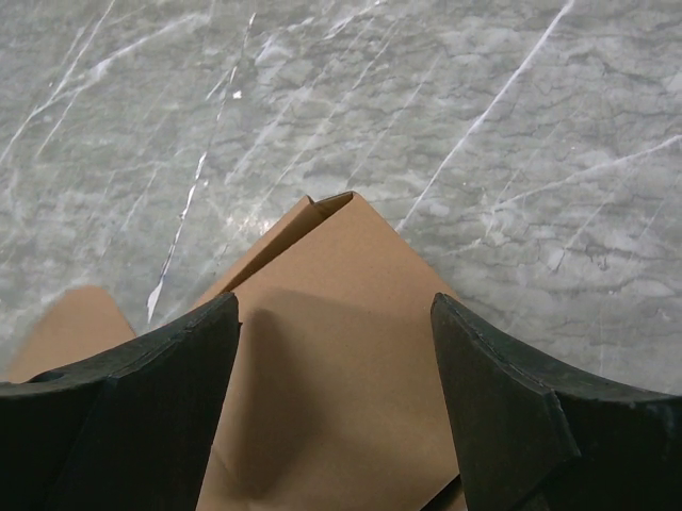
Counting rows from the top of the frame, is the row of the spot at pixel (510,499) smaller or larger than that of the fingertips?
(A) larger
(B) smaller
A
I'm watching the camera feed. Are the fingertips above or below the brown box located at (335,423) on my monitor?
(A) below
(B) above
B
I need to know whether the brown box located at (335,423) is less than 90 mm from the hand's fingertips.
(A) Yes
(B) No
A
